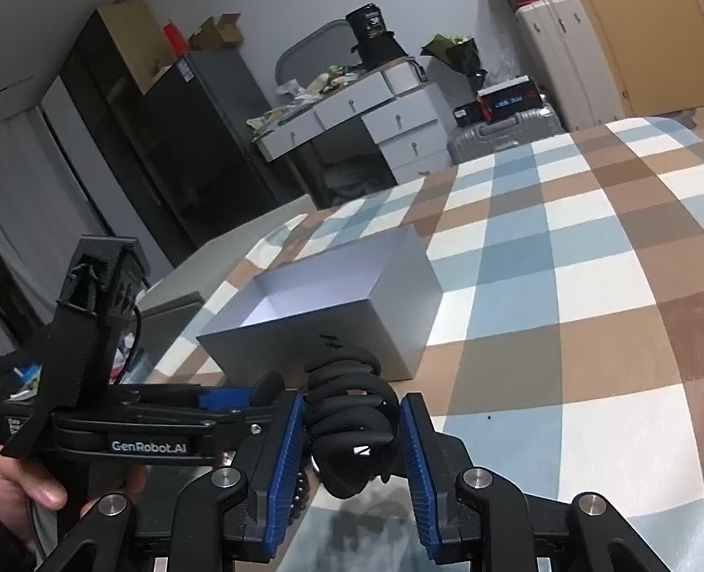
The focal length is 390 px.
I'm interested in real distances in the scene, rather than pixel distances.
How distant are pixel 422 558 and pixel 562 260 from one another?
0.23 metres

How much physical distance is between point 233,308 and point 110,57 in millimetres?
2765

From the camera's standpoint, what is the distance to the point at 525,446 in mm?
155

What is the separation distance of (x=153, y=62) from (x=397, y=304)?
279.8 cm

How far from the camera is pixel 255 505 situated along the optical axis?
0.07m

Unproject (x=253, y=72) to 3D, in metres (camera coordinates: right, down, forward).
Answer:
(-0.644, -1.403, 2.204)

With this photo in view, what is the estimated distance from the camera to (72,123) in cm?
236.1

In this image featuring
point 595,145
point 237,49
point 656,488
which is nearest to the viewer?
point 656,488

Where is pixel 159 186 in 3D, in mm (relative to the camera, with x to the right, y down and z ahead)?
(-1393, -735, 2493)

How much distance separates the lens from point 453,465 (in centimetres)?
8.0

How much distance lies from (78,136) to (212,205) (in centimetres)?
153.5

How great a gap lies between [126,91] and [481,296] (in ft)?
9.20

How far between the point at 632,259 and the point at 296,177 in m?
2.11

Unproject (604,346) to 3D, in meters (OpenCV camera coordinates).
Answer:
(0.136, 0.031, 0.175)

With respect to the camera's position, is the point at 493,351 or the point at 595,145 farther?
the point at 595,145

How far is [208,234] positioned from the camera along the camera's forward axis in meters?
2.54

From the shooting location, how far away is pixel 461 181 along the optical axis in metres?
0.54

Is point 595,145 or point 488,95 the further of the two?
point 488,95

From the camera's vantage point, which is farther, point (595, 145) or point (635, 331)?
point (595, 145)

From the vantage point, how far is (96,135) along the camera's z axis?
2385 millimetres

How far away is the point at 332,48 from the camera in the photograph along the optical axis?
190.8 cm

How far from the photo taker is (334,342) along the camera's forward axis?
0.24m

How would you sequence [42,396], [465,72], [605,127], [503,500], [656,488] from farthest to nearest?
[465,72] > [605,127] > [42,396] > [656,488] > [503,500]
